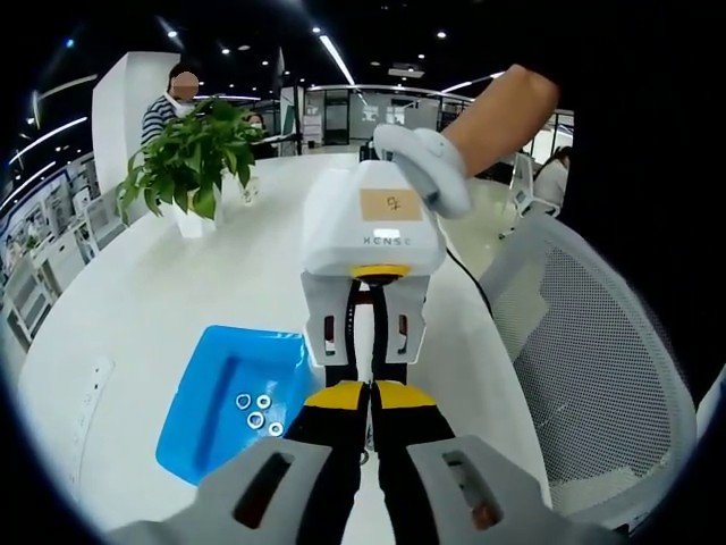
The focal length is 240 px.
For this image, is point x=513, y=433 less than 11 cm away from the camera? No.
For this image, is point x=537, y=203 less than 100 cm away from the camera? No.
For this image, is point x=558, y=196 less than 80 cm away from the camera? No.
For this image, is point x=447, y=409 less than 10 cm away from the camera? No.
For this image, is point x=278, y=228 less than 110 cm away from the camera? Yes.
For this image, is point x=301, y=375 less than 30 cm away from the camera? Yes.
